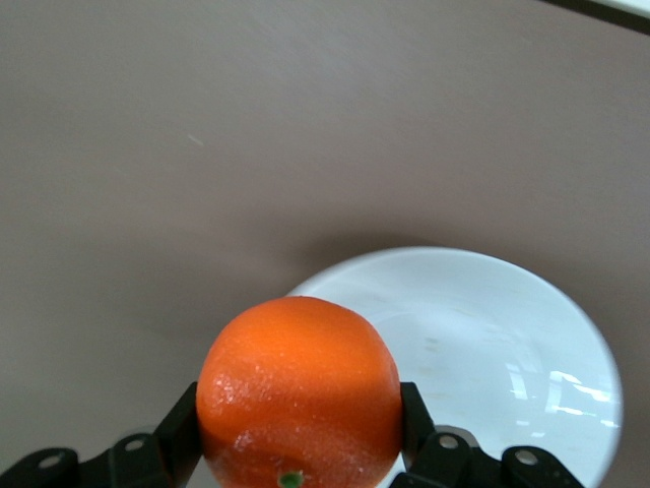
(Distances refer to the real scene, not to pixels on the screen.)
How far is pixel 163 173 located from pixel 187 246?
4.9 cm

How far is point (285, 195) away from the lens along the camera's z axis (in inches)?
9.67

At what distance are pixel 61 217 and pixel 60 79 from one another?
87 mm

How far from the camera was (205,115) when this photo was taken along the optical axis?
236 millimetres

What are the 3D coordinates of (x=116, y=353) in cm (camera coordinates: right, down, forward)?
(-15.6, 7.7, 28.7)

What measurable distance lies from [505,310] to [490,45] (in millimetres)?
152

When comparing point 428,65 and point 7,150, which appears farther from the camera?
point 7,150

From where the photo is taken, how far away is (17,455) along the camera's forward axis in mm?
321

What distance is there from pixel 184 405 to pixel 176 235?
147mm

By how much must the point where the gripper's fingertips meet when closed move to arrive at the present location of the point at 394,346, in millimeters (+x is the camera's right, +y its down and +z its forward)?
(55, 3, 98)

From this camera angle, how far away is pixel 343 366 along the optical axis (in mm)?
121

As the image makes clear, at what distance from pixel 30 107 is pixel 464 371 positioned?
1.070ft

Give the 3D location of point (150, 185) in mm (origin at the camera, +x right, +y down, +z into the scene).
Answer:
(-114, -40, 251)

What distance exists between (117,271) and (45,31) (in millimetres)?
151

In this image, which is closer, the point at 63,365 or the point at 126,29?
the point at 126,29

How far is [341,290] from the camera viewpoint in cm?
22.9

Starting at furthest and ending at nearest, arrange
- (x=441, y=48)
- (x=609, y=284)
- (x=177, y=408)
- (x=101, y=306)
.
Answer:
1. (x=101, y=306)
2. (x=609, y=284)
3. (x=441, y=48)
4. (x=177, y=408)

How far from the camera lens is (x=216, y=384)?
12.3 centimetres

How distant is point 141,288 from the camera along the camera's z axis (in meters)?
0.271

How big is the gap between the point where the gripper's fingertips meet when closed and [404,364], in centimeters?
12.0

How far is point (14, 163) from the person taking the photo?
0.254m

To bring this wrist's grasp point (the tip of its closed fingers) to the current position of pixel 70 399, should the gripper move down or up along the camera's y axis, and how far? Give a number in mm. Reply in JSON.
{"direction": "down", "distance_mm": 54}

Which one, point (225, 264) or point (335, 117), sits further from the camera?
point (225, 264)

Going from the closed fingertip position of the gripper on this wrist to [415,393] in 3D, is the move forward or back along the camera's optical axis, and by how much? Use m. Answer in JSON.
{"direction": "back", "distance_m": 0.023}

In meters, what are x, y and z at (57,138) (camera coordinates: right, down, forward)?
(-0.172, -0.070, 0.248)

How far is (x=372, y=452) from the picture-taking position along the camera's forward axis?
12.0 cm

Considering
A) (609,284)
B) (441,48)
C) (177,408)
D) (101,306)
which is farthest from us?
(101,306)
